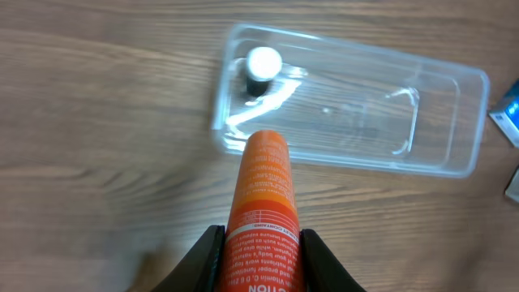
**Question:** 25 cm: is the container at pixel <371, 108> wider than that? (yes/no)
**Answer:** no

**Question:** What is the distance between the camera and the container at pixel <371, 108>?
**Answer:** 398 mm

